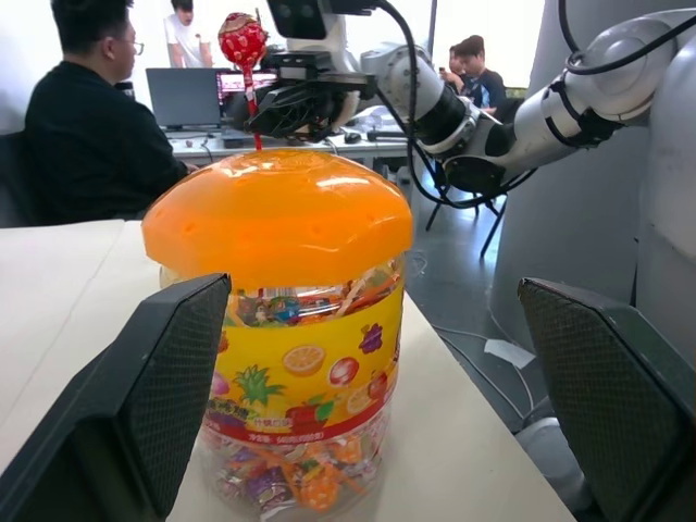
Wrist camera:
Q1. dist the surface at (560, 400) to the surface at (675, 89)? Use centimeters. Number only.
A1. 31.5

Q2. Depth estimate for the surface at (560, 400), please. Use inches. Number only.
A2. 3.3

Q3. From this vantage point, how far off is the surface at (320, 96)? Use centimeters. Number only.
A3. 35.6

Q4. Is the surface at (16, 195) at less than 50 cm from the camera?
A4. no

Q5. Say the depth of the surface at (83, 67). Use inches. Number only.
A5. 38.1

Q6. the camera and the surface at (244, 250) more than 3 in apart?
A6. yes

